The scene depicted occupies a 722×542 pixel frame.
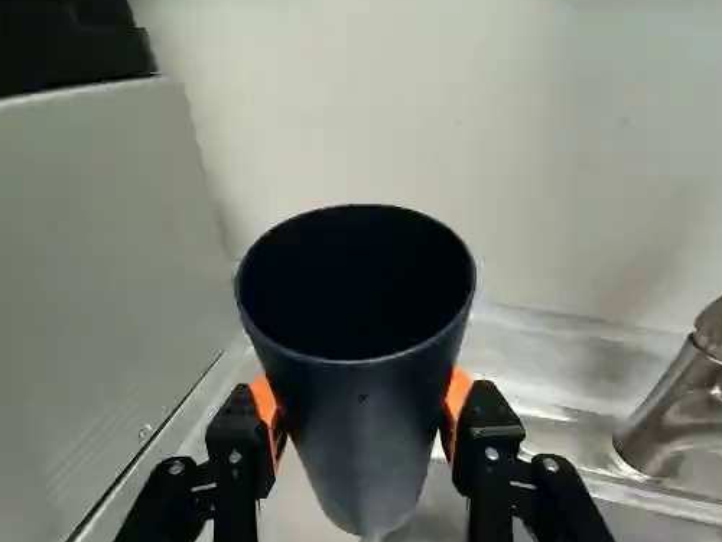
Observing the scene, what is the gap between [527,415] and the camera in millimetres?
388

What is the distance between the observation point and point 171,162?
1.042 feet

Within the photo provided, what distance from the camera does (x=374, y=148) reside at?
37.5 cm

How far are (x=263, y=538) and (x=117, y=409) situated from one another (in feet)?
0.552

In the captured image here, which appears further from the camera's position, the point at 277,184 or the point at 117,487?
the point at 277,184

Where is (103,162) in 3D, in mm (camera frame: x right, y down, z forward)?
(-187, -78, 256)

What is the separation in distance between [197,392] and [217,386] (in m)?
0.027

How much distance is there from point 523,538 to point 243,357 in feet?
1.320

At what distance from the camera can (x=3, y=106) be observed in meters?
0.195

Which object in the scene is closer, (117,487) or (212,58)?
(117,487)

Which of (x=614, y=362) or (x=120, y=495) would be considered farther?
(x=614, y=362)

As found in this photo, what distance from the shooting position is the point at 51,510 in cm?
23.5

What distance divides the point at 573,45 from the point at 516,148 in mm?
84

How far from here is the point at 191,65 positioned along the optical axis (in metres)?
0.383

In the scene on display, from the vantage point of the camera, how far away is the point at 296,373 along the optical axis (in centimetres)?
8.7

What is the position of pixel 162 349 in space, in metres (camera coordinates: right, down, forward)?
(-0.194, 0.076, 0.330)

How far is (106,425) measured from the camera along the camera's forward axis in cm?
27.7
